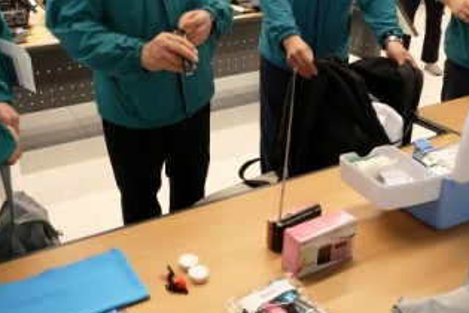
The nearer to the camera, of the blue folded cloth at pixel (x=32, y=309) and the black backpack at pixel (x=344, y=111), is the blue folded cloth.
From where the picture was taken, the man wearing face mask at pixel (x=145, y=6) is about 1.50 meters away.
